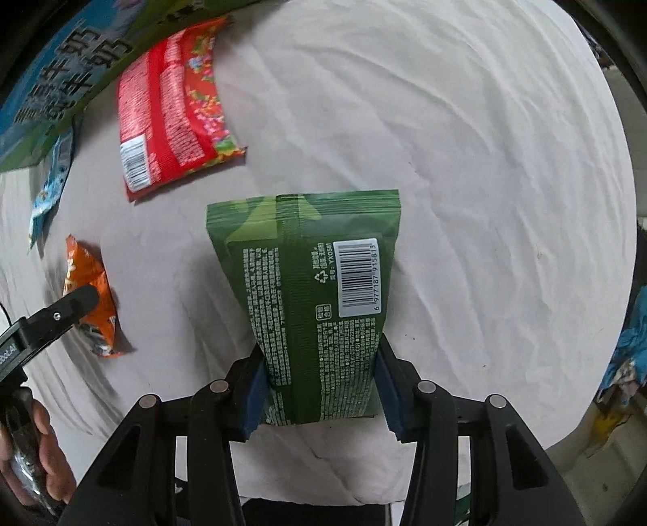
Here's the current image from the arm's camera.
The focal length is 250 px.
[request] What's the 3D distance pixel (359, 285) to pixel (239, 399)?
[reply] 5.1 cm
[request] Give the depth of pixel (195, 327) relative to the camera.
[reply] 10.9 cm
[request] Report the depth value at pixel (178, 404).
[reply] 6.1 cm
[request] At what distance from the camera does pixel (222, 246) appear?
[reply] 7.0 cm
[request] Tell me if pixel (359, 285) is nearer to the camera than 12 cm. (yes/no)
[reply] yes
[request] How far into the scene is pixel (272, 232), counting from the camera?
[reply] 7.1 cm
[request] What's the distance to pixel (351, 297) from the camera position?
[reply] 7.8 cm
